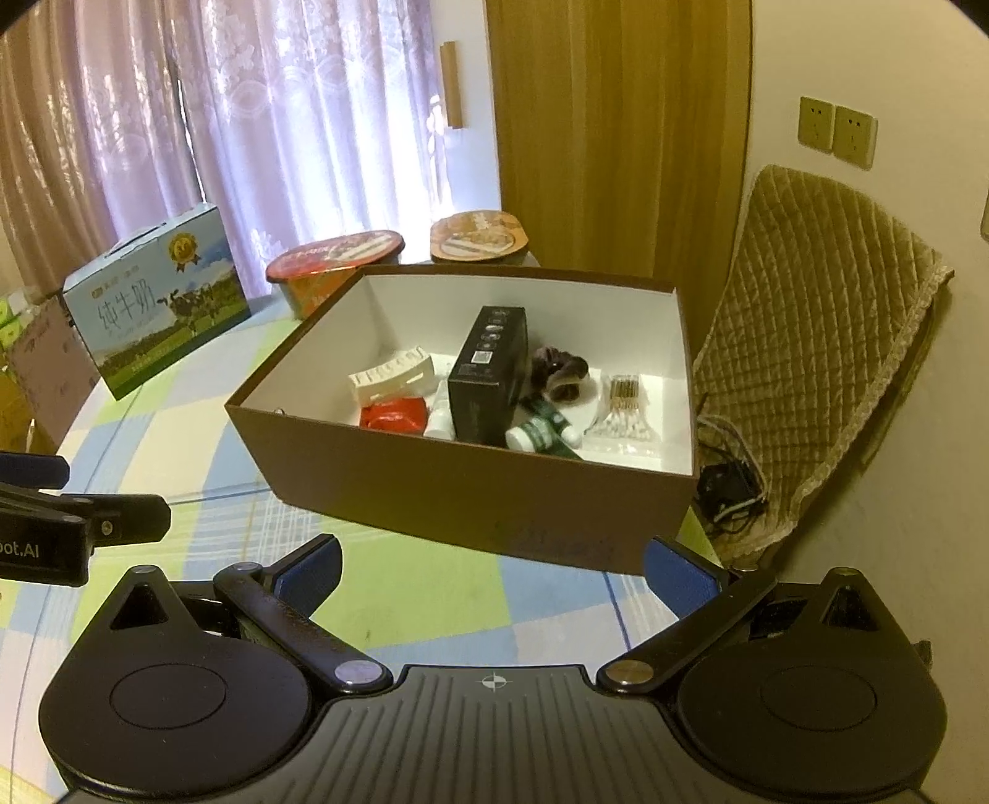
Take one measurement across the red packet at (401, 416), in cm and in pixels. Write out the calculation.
Physical size ≈ 6.8 cm
Edges: (360, 416), (428, 416)
Size in pixels = 428 − 360 = 68 px
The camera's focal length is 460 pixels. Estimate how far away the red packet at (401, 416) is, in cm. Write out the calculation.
Distance = focal length × physical size ÷ size in pixels = 460 × 6.8 ÷ 68 = 46.0 cm
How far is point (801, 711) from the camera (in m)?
0.041
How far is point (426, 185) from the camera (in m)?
1.336
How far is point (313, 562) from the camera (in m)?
0.106
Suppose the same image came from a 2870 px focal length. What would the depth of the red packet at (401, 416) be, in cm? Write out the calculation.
Distance = focal length × physical size ÷ size in pixels = 2870 × 6.8 ÷ 68 = 287.0 cm
